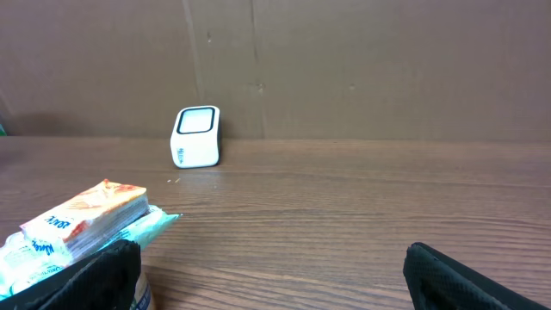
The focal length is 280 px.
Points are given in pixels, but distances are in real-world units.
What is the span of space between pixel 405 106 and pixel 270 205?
35.2 centimetres

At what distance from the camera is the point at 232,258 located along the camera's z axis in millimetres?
333

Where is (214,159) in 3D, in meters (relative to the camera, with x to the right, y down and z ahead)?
(-0.113, 0.011, 0.544)

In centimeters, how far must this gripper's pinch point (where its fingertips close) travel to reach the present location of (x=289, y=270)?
23.8

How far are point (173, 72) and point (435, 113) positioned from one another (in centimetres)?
57.0

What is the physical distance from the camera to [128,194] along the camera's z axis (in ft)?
0.77

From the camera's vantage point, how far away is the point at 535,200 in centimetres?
39.1

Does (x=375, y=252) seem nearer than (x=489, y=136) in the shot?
Yes

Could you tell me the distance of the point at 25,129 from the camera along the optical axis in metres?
0.82

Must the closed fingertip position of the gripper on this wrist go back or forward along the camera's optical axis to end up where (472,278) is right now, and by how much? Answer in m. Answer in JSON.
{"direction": "back", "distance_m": 0.028}

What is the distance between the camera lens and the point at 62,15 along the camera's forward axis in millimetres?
637

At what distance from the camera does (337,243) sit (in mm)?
345

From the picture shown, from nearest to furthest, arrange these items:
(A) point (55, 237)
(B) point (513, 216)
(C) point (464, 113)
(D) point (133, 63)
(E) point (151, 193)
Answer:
(A) point (55, 237) → (B) point (513, 216) → (E) point (151, 193) → (C) point (464, 113) → (D) point (133, 63)

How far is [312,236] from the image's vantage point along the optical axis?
14.12 inches

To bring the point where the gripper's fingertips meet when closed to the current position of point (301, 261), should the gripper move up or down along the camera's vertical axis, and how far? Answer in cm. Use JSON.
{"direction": "down", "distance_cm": 9.0}

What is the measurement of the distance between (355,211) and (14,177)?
0.67 metres

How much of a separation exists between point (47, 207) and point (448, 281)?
574mm

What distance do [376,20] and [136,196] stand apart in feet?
1.63

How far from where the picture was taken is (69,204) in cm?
21.2

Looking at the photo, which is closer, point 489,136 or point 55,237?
point 55,237

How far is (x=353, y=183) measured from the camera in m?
0.46

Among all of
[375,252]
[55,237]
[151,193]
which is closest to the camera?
[55,237]

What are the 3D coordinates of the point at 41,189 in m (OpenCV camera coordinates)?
(-0.430, 0.067, 0.514)

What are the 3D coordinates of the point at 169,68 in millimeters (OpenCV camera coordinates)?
(-238, -196, 637)

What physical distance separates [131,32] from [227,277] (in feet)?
1.90

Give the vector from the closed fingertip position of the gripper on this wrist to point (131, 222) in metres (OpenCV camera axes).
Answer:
(-0.117, 0.022, 0.135)

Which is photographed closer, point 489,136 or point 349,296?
point 349,296
